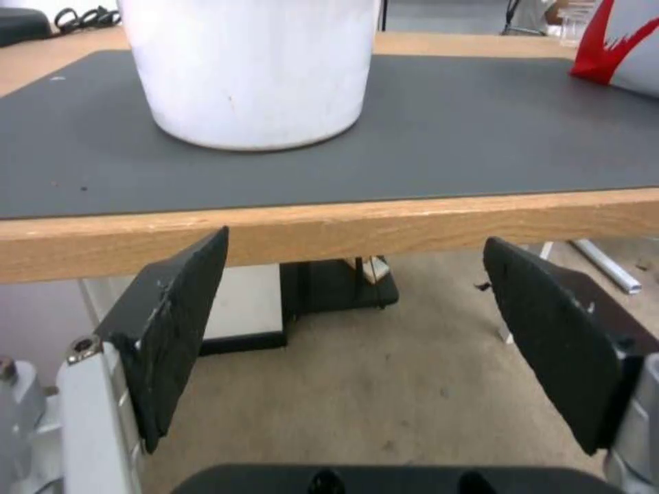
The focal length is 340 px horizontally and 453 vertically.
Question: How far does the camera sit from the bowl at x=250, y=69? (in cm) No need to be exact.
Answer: around 22 centimeters

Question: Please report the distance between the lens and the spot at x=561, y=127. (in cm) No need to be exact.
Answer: around 33 centimeters

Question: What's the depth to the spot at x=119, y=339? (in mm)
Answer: around 80 millimeters

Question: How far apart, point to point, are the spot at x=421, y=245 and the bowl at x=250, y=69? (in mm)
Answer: around 142 millimeters

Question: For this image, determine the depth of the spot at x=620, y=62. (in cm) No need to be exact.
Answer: around 44 centimeters

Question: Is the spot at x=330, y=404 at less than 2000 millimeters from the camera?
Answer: yes

